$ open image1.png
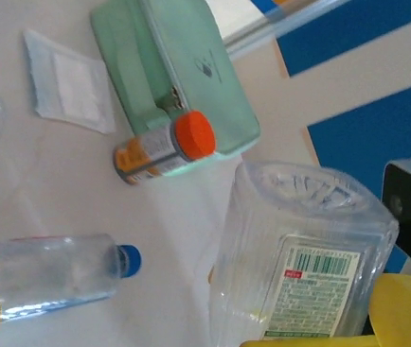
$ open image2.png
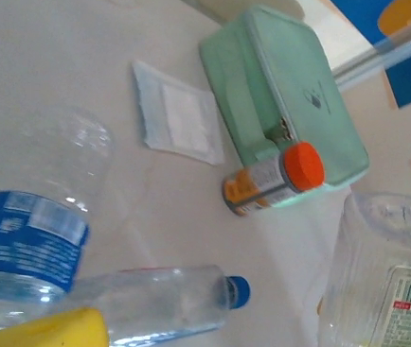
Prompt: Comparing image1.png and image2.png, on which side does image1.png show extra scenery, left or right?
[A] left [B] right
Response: B

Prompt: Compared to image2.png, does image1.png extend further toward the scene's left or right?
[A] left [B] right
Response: B

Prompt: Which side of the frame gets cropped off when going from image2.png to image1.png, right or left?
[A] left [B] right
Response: A

